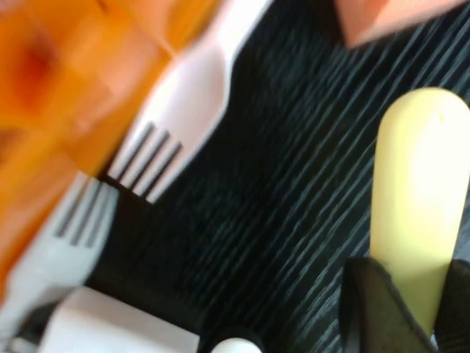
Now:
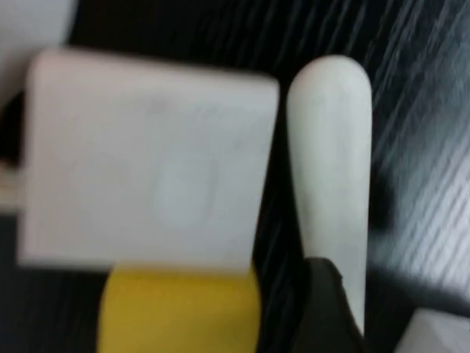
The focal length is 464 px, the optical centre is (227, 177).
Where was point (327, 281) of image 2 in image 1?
on the gripper
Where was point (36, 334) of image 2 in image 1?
out of view
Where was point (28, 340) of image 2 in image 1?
out of view
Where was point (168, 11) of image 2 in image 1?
[142, 276]
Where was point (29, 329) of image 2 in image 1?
out of view
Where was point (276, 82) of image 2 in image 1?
[196, 338]
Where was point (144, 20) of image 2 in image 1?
[126, 277]
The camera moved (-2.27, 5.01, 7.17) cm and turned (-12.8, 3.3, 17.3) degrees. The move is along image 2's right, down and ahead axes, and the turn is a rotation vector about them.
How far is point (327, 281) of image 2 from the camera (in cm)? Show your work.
Match in image 1: it moves with the camera, so can't triangulate
Depth: about 9.6 cm
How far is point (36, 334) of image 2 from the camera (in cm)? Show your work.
Match in image 1: out of view, so can't triangulate
Depth: about 14.5 cm
